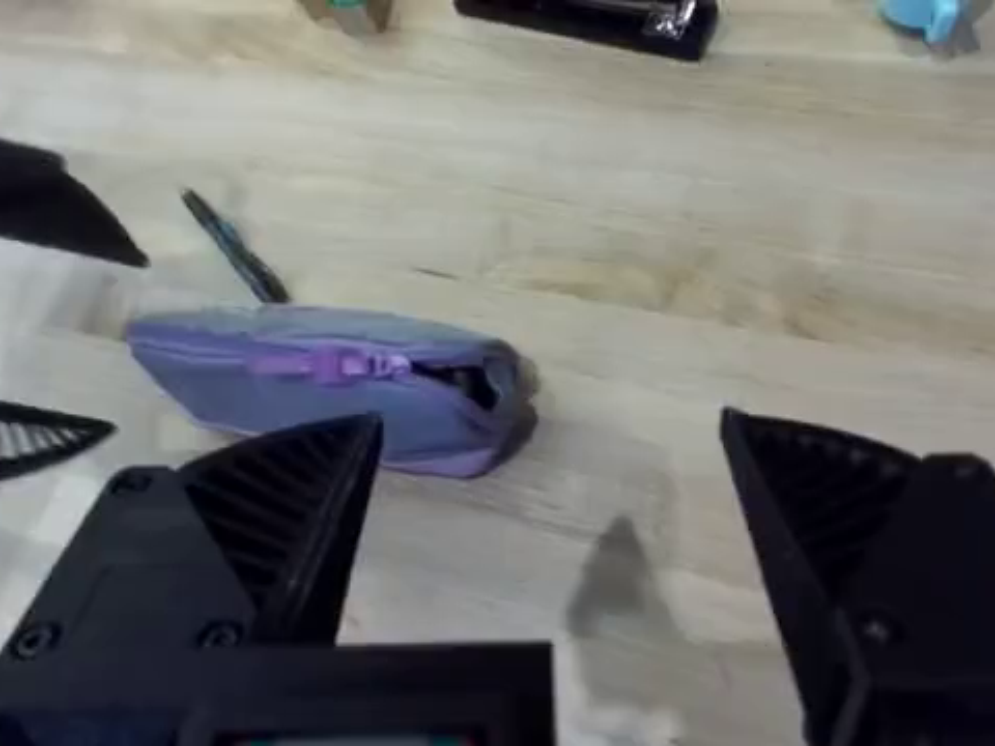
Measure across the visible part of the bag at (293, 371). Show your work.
Actual span ≈ 22.6 cm
Edges: (128, 338), (535, 419)
Span in the image = √((535 − 128)² + (419 − 338)²) = 415 px
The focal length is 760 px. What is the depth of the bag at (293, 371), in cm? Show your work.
Depth = focal length × actual span / span in the image = 760 × 22.6 / 415 = 41.4 cm
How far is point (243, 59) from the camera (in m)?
0.582
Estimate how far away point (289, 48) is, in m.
0.574
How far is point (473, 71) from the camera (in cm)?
52.7
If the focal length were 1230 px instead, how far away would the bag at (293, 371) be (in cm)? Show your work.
Depth = focal length × actual span / span in the image = 1230 × 22.6 / 415 = 67.0 cm
